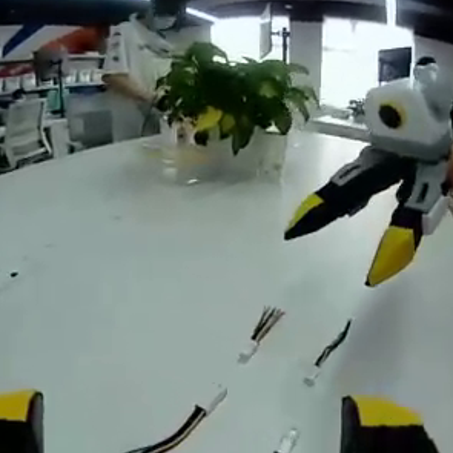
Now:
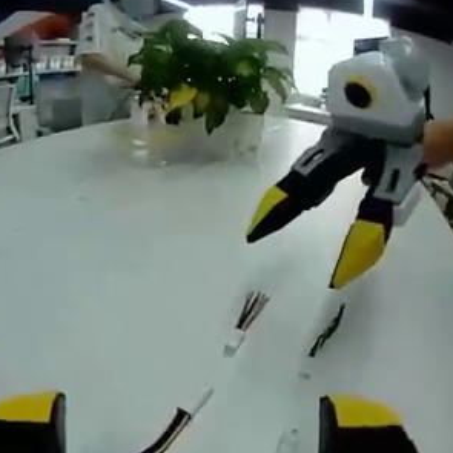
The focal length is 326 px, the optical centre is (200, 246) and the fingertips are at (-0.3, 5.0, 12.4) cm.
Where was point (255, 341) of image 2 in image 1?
[267, 351]
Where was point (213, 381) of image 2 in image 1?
[226, 384]
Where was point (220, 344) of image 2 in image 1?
[235, 353]
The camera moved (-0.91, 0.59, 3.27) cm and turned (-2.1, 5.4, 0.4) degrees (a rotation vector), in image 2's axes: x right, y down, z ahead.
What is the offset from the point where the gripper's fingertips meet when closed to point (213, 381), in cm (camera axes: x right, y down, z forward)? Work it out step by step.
Match in image 1: (226, 384)
Lens distortion: too large to triangulate
Depth: about 20.4 cm
Right of the camera: about 0.9 cm
Down from the camera: about 9.0 cm
From the fingertips = (right, down, depth) - fingertips = (0.9, 9.0, 20.4) - (-0.3, 5.0, 12.4) = (1.2, 4.0, 8.0) cm
Between the fingers? no
